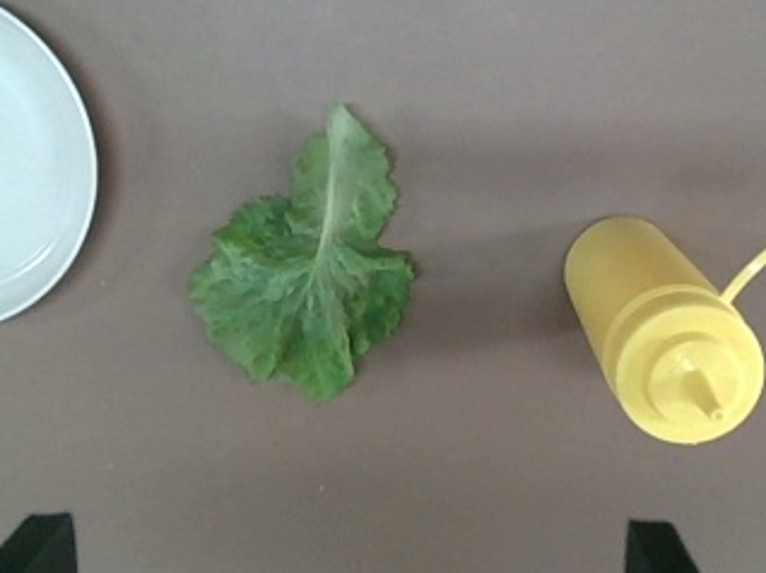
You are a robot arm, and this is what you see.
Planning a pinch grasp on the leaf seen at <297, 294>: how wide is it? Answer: 5.5 inches
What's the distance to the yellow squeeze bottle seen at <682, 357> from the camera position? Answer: 14.7 inches
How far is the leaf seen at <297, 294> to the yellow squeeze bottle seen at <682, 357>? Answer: 9.4 inches
